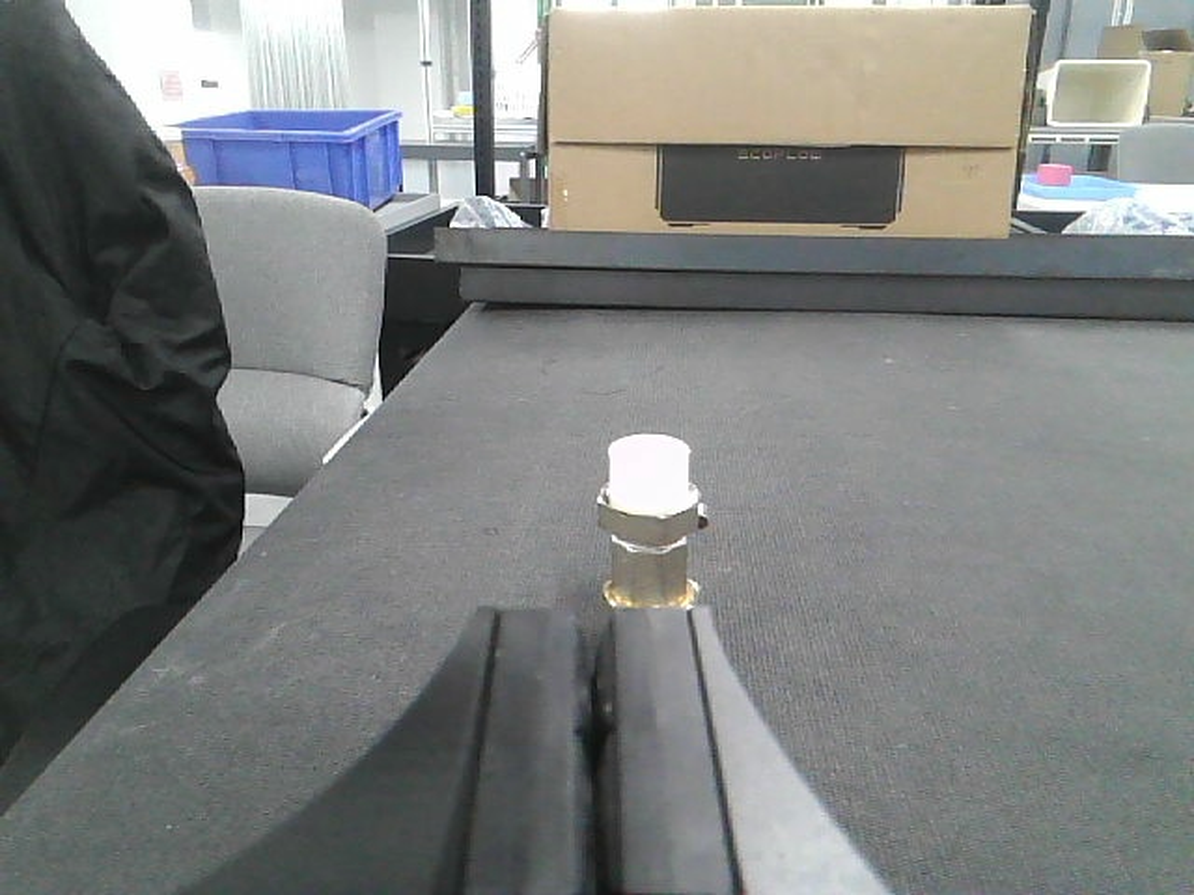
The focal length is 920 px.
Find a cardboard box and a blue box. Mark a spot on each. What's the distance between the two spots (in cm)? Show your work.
Cardboard box: at (706, 120), depth: about 88.6 cm
Blue box: at (342, 153), depth: about 144.5 cm
Gap across the image: about 50.4 cm
Depth gap = 144.5 - 88.6 = 55.9 cm
Straight-line distance = sqrt(gap across the image^2 + depth gap^2) = sqrt(50.4^2 + 55.9^2) = 75.3 cm
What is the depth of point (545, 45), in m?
0.962
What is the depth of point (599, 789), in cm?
7.8
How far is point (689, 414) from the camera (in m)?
0.649
